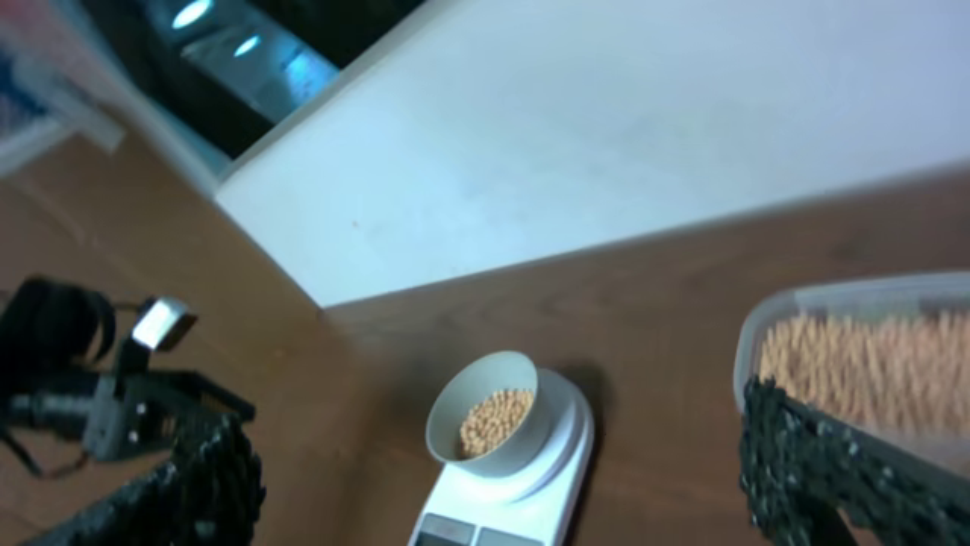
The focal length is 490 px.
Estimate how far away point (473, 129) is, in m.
0.651
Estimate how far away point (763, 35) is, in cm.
43.8
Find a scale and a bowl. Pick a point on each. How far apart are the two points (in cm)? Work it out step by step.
Scale: pixel (510, 510), depth: about 41.8 cm
Bowl: pixel (503, 370), depth: about 49.3 cm
Offset across the image: about 10.4 cm
Depth offset = 49.3 - 41.8 = 7.5 cm
Straight-line distance = sqrt(offset across the image^2 + depth offset^2) = sqrt(10.4^2 + 7.5^2) = 12.8 cm
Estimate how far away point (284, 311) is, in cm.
116.5
